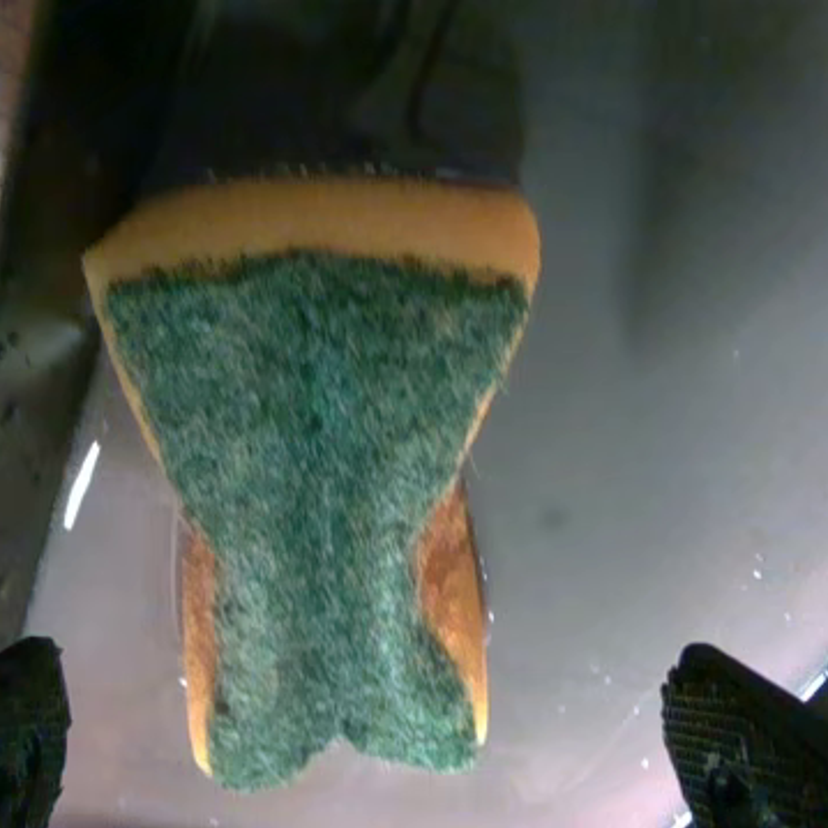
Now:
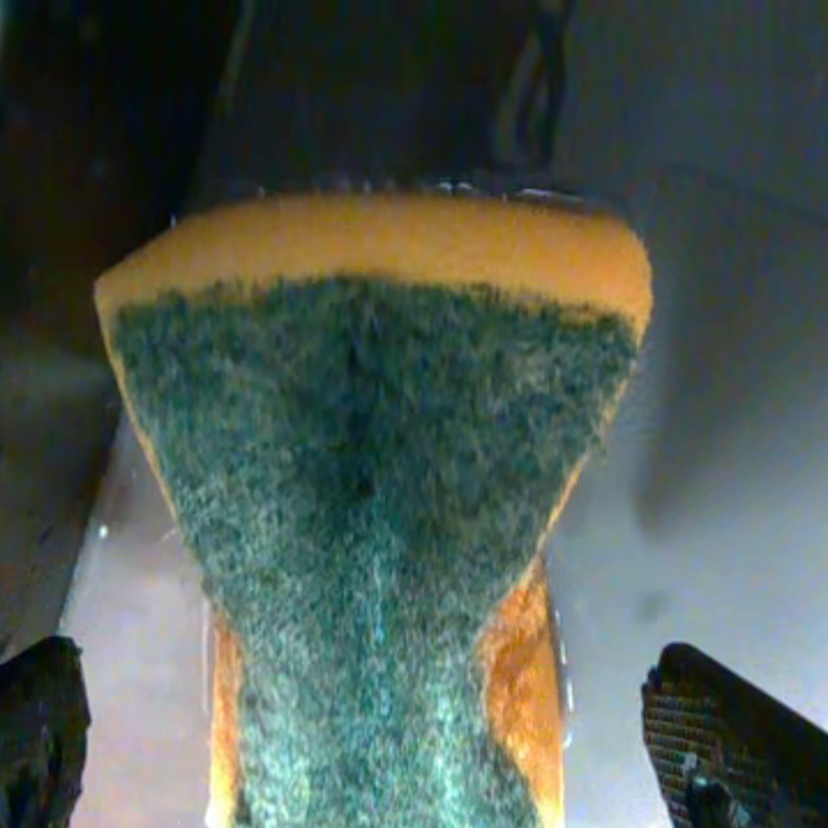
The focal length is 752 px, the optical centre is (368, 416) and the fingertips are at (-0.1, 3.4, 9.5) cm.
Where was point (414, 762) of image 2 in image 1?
[362, 652]
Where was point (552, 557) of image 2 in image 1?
[468, 473]
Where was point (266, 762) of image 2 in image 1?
[241, 658]
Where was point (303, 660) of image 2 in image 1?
[271, 568]
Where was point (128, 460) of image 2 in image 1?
[100, 406]
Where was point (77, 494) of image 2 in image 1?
[56, 443]
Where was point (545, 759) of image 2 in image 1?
[470, 646]
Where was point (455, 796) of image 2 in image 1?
[398, 675]
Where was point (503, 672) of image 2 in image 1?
[434, 573]
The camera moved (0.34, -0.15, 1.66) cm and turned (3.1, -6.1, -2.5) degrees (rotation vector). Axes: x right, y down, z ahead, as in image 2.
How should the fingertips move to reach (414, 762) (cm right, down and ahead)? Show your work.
In image 1: (362, 652)
Lens distortion: small
Without the rotation = (362, 652) rotated by (-3.1, 6.1, 2.5) degrees = (431, 700)
Parallax in y = 700 - 762 = -62 px
Pixels from centre = 700 - 416 = 284 px
Depth = (focal length * move down - pixels from centre * move ahead) / parallax = (752 * (-0.15) - 284 * 1.66) / (-62) = (-112.8 - 471.44) / (-62) = -584.24 / (-62) = 9.4 cm
Right of the camera = (x - centre x) * depth / focal length = (414 - 368) * 9.4 / 752 = 0.6 cm
Down from the camera = (y - centre y) * depth / focal length = (762 - 416) * 9.4 / 752 = 4.3 cm
Offset = (right, down, depth) - fingertips = (0.6, 4.3, 9.4) - (-0.1, 3.4, 9.5) = (0.7, 0.9, -0.1) cm
Between the fingers? yes
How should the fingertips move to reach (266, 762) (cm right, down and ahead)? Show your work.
In image 1: (241, 658)
Lens distortion: small
Without the rotation = (241, 658) rotated by (-3.1, 6.1, 2.5) degrees = (309, 696)
Parallax in y = 696 - 762 = -66 px
Pixels from centre = 696 - 416 = 280 px
Depth = (focal length * move down - pixels from centre * move ahead) / parallax = (752 * (-0.15) - 280 * 1.66) / (-66) = (-112.8 - 464.8) / (-66) = -577.6 / (-66) = 8.8 cm
Right of the camera = (x - centre x) * depth / focal length = (266 - 368) * 8.8 / 752 = -1.2 cm
Down from the camera = (y - centre y) * depth / focal length = (762 - 416) * 8.8 / 752 = 4.0 cm
Offset = (right, down, depth) - fingertips = (-1.2, 4.0, 8.8) - (-0.1, 3.4, 9.5) = (-1.1, 0.6, -0.7) cm
Between the fingers? yes
